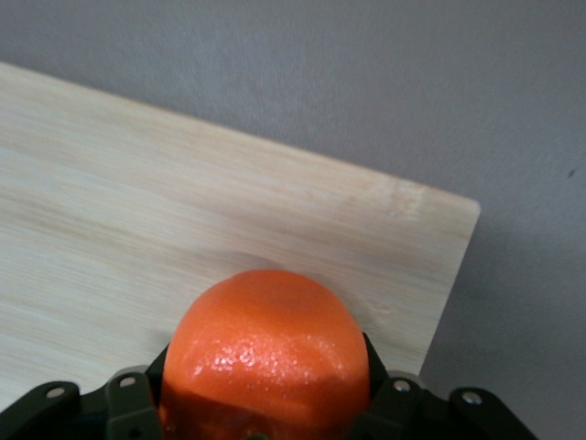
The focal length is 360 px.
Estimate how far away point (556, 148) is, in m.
0.157
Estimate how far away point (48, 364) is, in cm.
17.5
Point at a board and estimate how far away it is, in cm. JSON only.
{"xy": [135, 203], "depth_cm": 15.9}
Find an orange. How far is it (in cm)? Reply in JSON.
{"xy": [267, 357], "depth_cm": 10.9}
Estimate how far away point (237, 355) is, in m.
0.110
